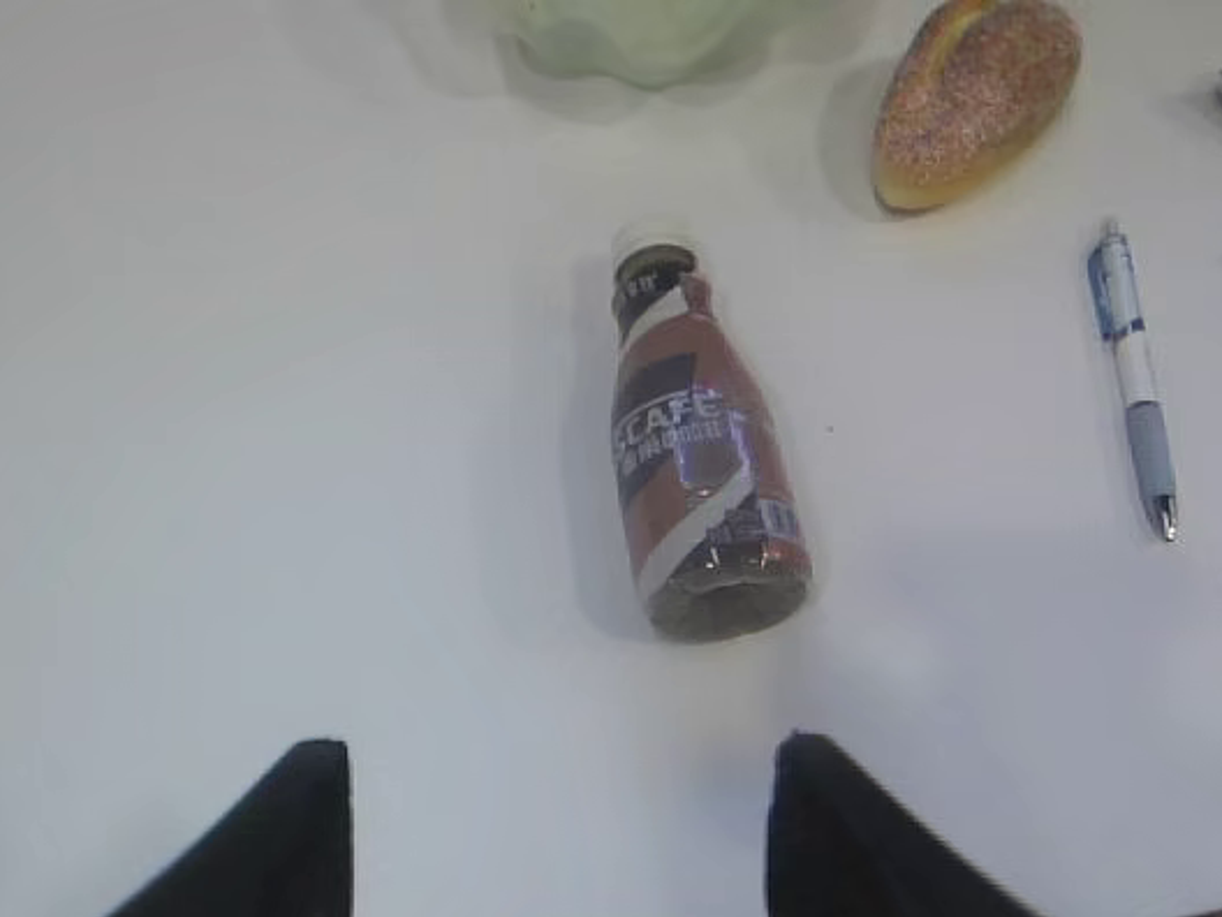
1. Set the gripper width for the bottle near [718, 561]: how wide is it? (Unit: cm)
Approx. 5.4 cm
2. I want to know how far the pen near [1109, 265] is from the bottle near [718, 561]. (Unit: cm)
Approx. 23.4 cm
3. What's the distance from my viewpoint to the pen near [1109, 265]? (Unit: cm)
Approx. 45.9 cm
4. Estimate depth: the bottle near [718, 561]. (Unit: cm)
Approx. 35.1 cm
